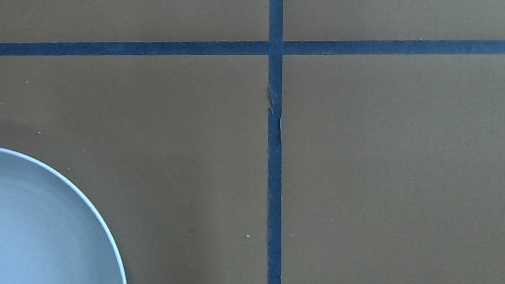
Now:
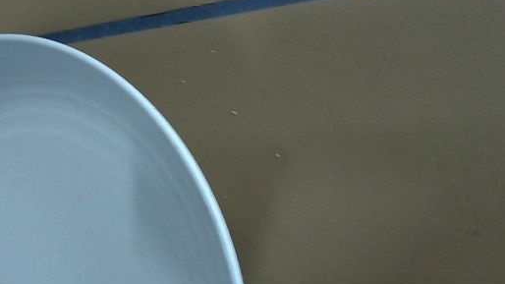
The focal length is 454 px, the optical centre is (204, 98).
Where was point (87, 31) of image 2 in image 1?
out of view
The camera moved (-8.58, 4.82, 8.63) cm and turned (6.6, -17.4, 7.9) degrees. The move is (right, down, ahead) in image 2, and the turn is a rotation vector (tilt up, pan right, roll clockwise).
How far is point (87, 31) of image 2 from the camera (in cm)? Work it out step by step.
In image 1: out of view, so can't triangulate
Depth ~ 35.7 cm
